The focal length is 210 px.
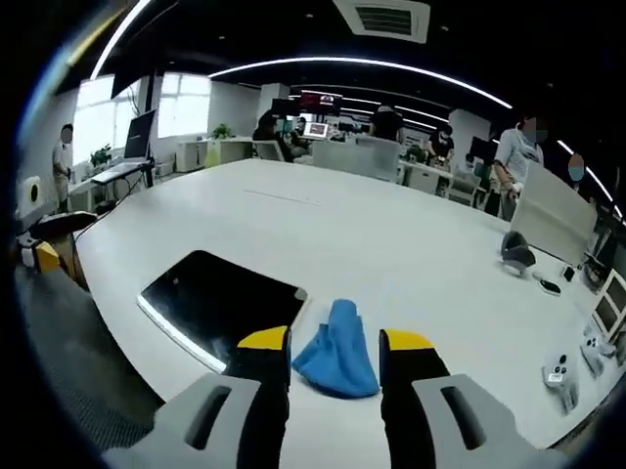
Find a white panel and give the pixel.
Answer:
(551,225)

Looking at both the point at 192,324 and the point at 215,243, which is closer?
the point at 192,324

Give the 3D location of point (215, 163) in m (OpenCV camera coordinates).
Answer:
(-2.169, -1.467, 3.497)

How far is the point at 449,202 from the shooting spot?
950mm

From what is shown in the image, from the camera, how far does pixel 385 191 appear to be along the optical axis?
0.892m

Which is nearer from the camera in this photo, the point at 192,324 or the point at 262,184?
the point at 192,324

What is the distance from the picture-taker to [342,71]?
4022 millimetres

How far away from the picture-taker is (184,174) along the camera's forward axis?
3.828 metres

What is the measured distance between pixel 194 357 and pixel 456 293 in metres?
0.418

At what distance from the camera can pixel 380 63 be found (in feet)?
9.526

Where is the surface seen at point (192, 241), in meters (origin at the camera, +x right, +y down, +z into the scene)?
(-0.271, 0.009, 0.359)

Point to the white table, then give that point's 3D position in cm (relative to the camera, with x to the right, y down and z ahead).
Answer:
(411, 254), at (19.0, 3.8, 42.6)

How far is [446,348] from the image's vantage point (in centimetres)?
21.3

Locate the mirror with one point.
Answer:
[216, 295]

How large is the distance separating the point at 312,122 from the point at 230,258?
3.026 metres

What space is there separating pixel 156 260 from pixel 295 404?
1.107 feet

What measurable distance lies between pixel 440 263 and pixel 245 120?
686.2cm

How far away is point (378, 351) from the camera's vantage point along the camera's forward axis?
0.697ft

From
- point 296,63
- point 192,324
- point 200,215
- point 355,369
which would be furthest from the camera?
point 296,63

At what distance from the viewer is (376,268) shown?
14.34 inches
